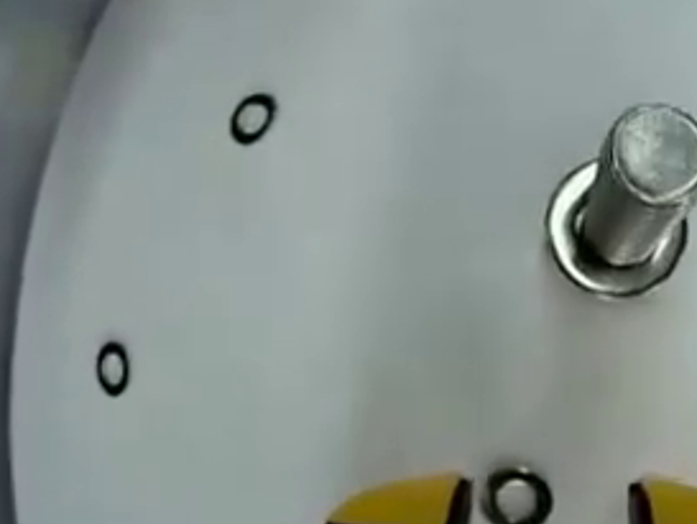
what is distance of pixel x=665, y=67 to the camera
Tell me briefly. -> In camera coordinates, pixel x=665, y=67 has a depth of 5.3 in.
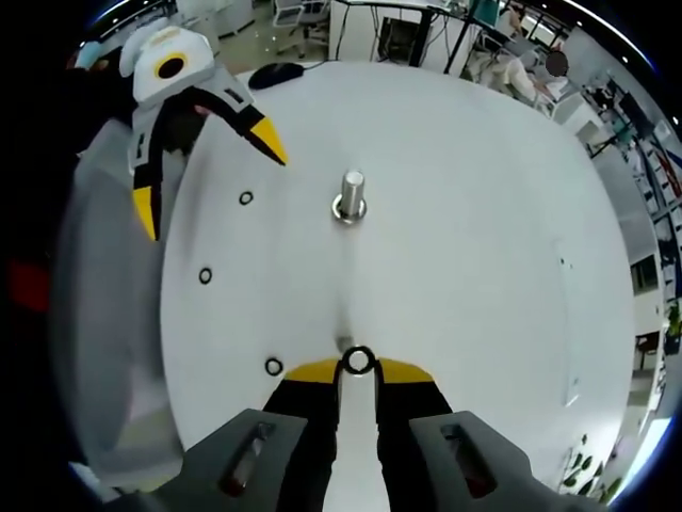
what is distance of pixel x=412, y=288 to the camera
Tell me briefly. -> In camera coordinates, pixel x=412, y=288 has a depth of 8.6 in.
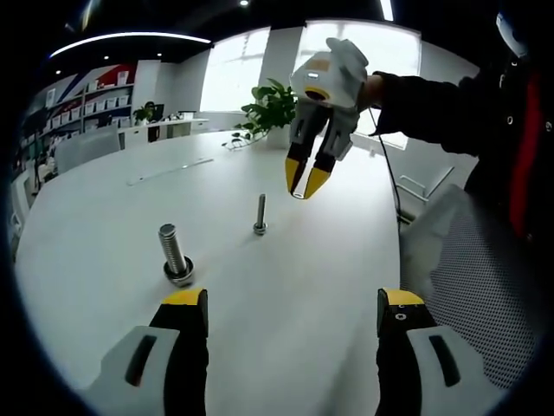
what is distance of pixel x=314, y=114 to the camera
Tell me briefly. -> In camera coordinates, pixel x=314, y=114 has a depth of 8.2 in.
